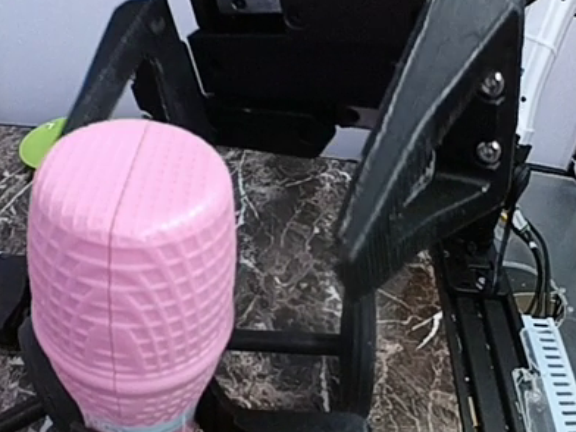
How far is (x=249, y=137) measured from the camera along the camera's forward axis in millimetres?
194

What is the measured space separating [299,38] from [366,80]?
0.026 meters

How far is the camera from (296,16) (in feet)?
0.502

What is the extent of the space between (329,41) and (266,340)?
0.848 ft

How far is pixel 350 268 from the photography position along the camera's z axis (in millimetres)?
104

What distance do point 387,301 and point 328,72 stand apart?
0.353 m

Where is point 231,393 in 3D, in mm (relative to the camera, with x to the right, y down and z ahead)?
(-46, 140, 384)

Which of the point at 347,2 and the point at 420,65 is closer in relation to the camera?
the point at 420,65

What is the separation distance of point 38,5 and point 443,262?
673 mm

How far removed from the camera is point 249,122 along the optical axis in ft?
0.622

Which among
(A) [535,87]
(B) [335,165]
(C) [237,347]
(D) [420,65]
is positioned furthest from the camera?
(B) [335,165]

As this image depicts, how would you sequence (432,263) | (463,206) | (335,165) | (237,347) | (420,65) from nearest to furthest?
(420,65)
(463,206)
(237,347)
(432,263)
(335,165)

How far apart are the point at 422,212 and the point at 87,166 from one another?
81mm

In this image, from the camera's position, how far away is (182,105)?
0.179 m

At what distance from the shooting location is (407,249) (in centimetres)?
12.0

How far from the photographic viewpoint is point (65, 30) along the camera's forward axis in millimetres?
680

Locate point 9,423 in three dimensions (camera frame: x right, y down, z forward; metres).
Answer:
(-0.187, 0.135, 0.281)

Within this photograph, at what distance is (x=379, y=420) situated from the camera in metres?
0.371

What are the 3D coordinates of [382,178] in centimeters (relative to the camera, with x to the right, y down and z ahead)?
(2.0, -0.8, 10.5)

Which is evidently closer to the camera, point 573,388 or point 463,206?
point 463,206

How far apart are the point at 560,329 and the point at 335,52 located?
1.439 feet

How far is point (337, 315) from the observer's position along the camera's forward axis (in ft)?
1.510

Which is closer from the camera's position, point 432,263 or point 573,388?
point 573,388
